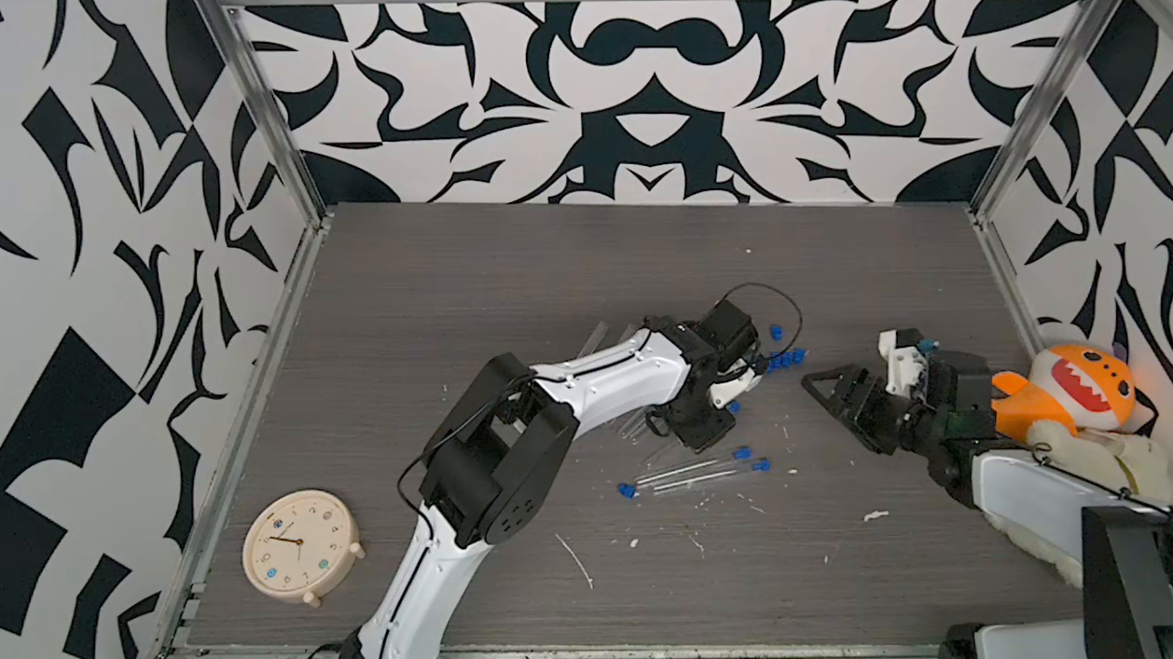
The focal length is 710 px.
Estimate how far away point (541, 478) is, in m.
0.553
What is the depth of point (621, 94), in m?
1.125
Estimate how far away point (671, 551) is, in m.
0.865
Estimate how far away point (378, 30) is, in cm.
102.8
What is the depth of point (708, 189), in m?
1.250
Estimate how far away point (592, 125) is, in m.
1.168
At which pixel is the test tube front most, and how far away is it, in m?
(763, 465), 0.930 m
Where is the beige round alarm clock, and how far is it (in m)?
(302, 544), 0.838 m
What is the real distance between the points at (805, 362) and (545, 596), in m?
0.488
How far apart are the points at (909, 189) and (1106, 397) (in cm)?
48.5
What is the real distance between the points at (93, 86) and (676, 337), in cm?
68.4
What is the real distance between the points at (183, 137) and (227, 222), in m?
0.149
